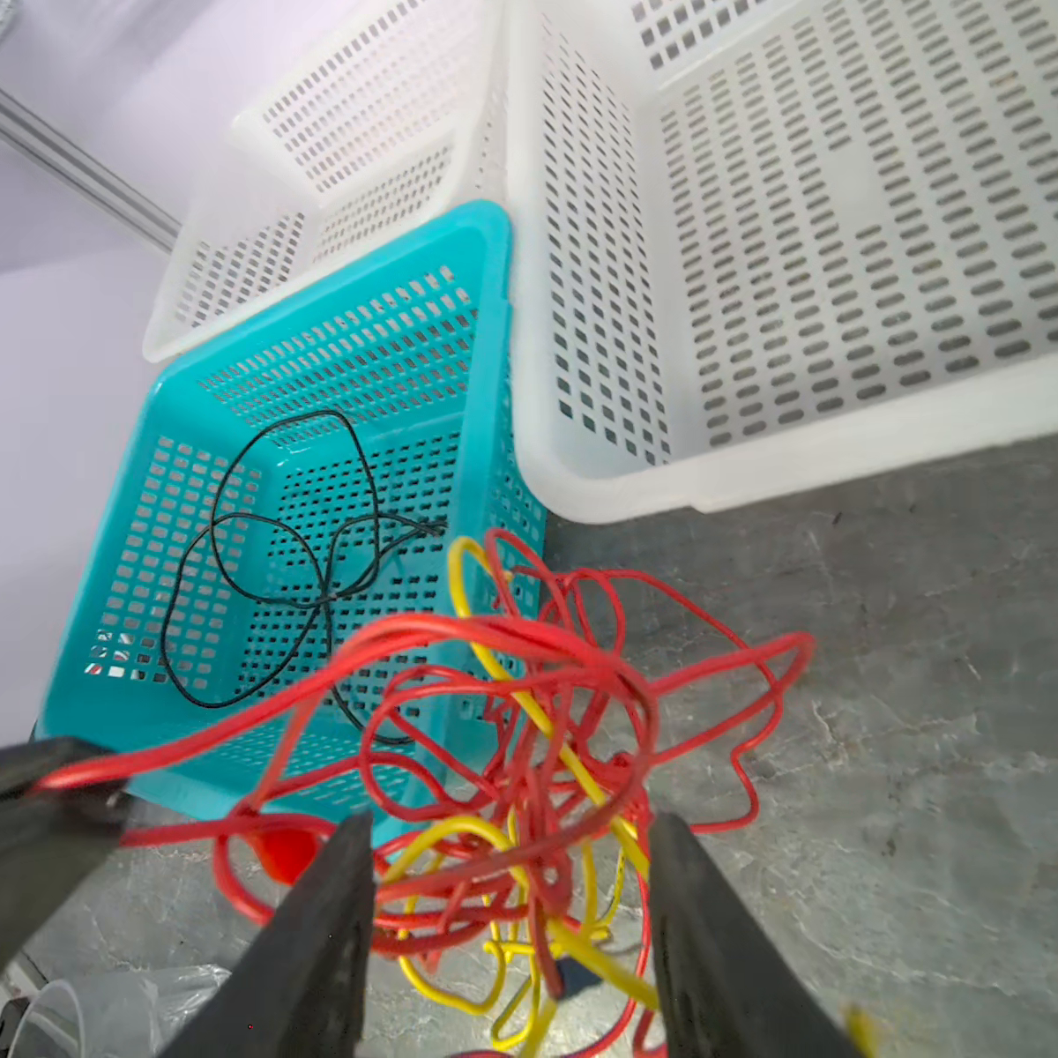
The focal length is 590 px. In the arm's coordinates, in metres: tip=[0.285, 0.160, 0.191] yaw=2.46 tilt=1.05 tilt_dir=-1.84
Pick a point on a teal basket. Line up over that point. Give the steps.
Teal basket: pixel (385, 343)
Where the gripper would land: (768, 825)
Error right in the image ≈ -0.157 m
Error up in the image ≈ 0.245 m
Image right, in the arm's axes = (cos(yaw), sin(yaw)) = (cos(2.46), sin(2.46)) = (-0.777, 0.630)
Image up, in the arm's axes = (-sin(yaw), cos(yaw)) = (-0.630, -0.777)
Move = error right * image right + error up * image up = -0.157 * (-0.777, 0.630) + 0.245 * (-0.630, -0.777) = (-0.032, -0.289) m
New position = tip + move = (0.285, 0.160) + (-0.032, -0.289) = (0.253, -0.129) m
Distance to move = sqrt((-0.032)^2 + (-0.289)^2) = 0.291 m
Lined up to begin with (within 0.02 m)? 0.291 >= 0.02, so no
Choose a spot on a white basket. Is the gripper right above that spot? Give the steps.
White basket: pixel (844, 204)
Where the gripper would land: (768, 825)
Error right in the image ≈ 0.085 m
Error up in the image ≈ 0.249 m
Image right, in the arm's axes = (cos(yaw), sin(yaw)) = (cos(2.46), sin(2.46)) = (-0.777, 0.630)
Image up, in the arm's axes = (-sin(yaw), cos(yaw)) = (-0.630, -0.777)
Move = error right * image right + error up * image up = 0.085 * (-0.777, 0.630) + 0.249 * (-0.630, -0.777) = (-0.223, -0.140) m
New position = tip + move = (0.285, 0.160) + (-0.223, -0.140) = (0.062, 0.020) m
Distance to move = sqrt((-0.223)^2 + (-0.140)^2) = 0.263 m
Lined up (within 0.02 m)? 0.263 >= 0.02, so no
